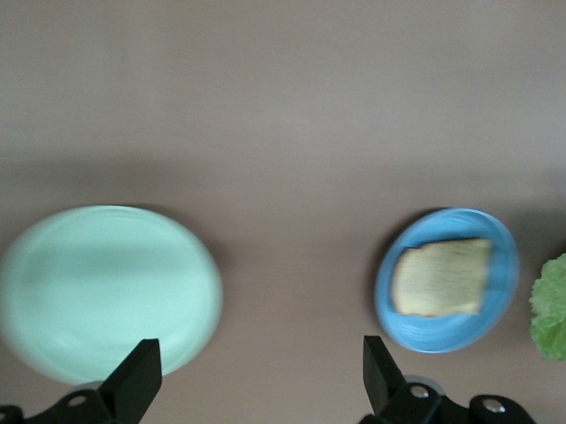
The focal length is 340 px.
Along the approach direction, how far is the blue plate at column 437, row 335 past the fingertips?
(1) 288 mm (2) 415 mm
(1)
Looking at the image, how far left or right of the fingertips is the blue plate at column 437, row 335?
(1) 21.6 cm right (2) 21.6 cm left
(1)
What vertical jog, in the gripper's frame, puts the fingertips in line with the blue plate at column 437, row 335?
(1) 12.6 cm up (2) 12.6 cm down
(2)
